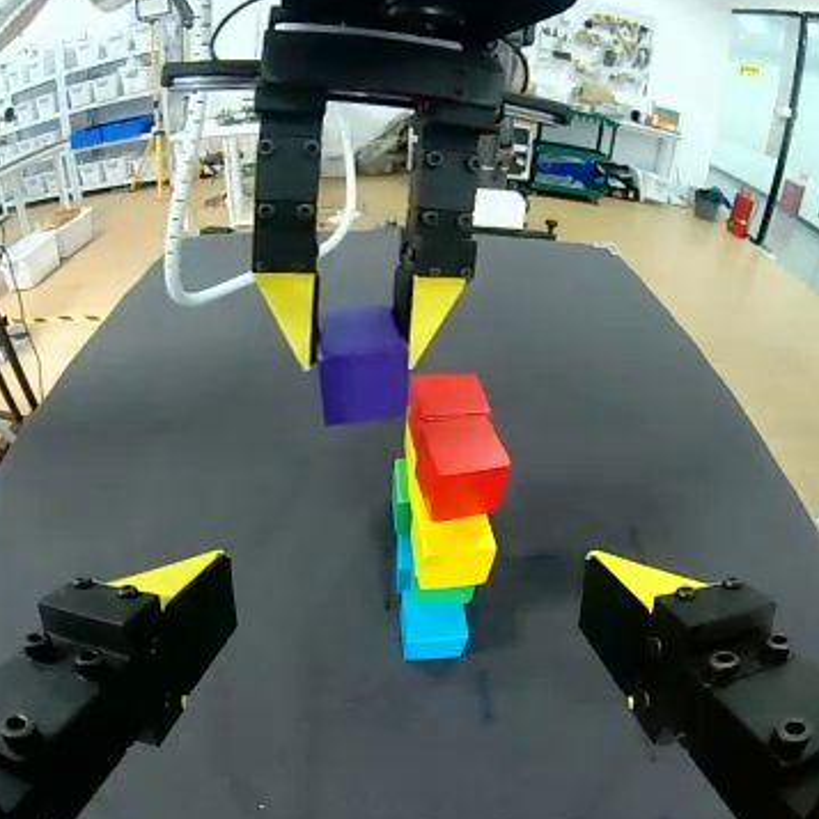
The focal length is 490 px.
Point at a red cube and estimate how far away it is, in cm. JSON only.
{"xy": [464, 464], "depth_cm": 18.7}
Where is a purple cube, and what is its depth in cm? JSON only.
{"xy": [361, 347], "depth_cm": 16.5}
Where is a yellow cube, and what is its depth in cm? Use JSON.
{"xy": [453, 549], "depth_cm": 19.2}
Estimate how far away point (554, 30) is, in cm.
330.7
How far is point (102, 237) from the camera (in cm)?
269.4
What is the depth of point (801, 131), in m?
2.829
